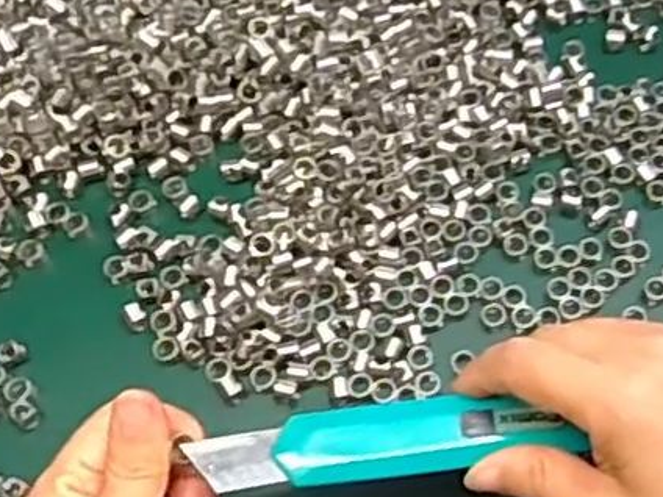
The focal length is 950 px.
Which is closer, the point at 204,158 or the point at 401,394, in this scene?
the point at 401,394

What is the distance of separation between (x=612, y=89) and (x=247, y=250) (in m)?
0.182

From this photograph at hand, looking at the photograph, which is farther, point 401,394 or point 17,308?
point 17,308

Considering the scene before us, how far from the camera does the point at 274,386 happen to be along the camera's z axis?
0.395 m

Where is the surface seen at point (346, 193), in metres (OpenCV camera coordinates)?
(0.008, -0.024, 0.420)

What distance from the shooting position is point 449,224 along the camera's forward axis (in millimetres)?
414

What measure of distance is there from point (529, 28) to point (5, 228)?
25.5cm

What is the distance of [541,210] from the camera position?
410 mm

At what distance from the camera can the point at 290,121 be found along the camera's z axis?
1.469 feet

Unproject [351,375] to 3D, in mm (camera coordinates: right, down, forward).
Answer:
(9, 52, 391)

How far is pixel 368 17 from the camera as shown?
45.7 cm

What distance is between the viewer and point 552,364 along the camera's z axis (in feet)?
0.964

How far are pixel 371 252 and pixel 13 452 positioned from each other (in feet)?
0.533

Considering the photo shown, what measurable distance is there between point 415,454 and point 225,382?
0.356 ft

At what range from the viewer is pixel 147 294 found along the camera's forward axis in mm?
421

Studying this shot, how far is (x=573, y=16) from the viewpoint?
1.502 feet

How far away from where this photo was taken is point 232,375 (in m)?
0.400

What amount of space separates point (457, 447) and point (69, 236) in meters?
0.215

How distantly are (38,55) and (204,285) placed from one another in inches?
5.44

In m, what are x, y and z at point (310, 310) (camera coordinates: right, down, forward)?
(-0.007, 0.026, 0.405)
